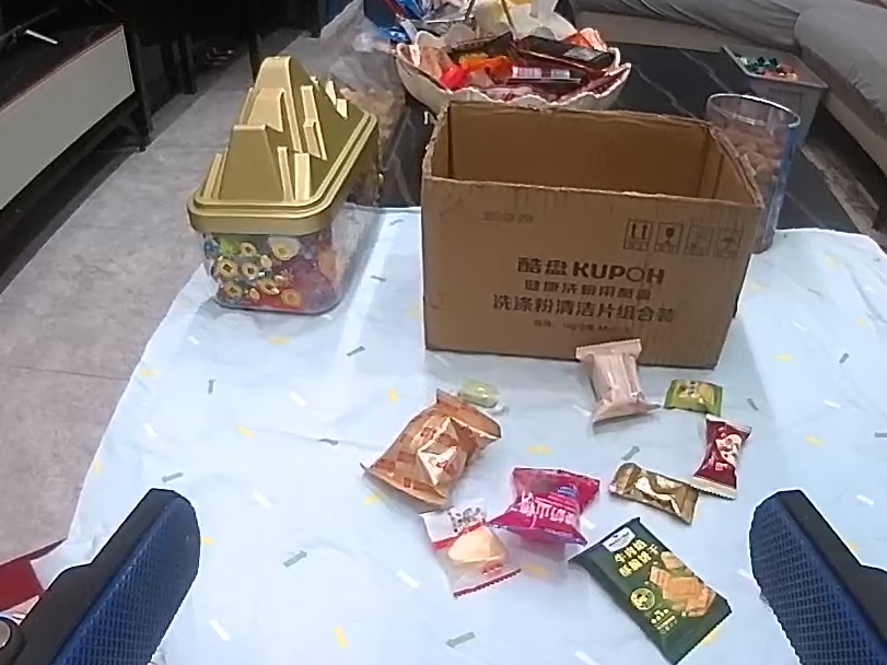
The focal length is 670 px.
What's the distance from my viewpoint to the cardboard box? Tell me briefly.
=> 44.3 centimeters from the camera.
width of the cardboard box? Tell me briefly.
=> It measures about 22.8 centimeters.
